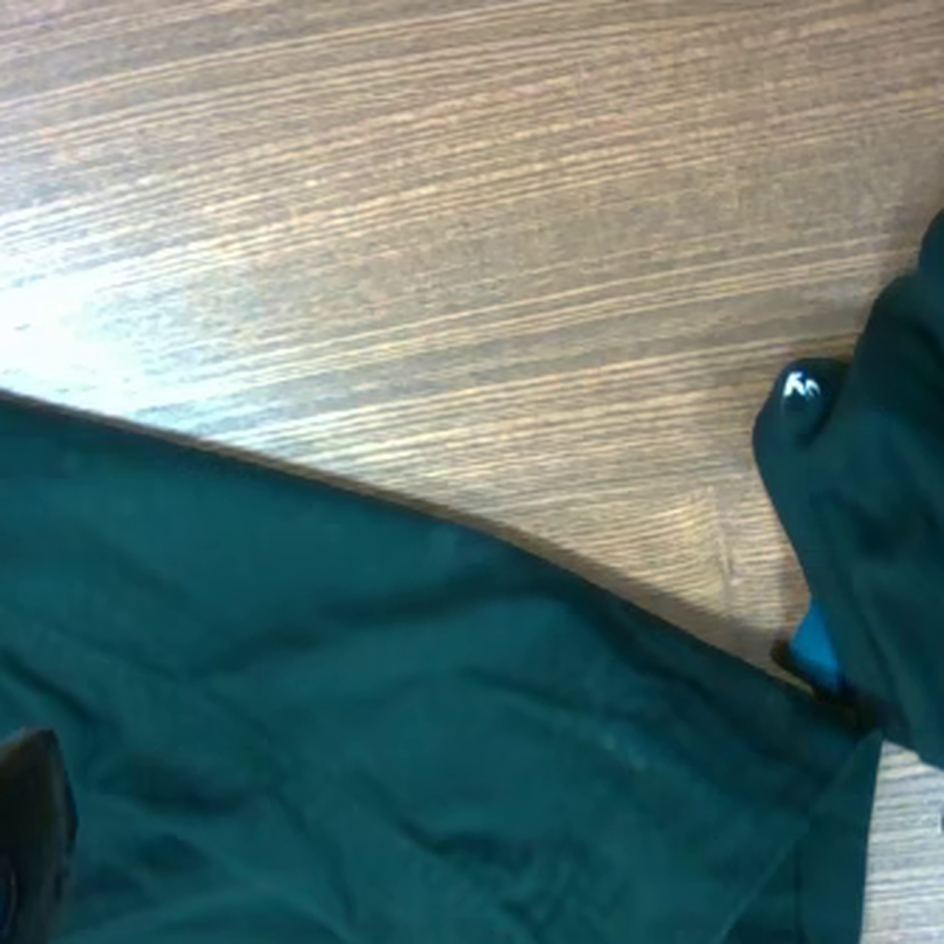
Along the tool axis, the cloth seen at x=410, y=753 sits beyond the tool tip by 16cm.
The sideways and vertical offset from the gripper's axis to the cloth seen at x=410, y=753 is 4cm to the left and 15cm down.
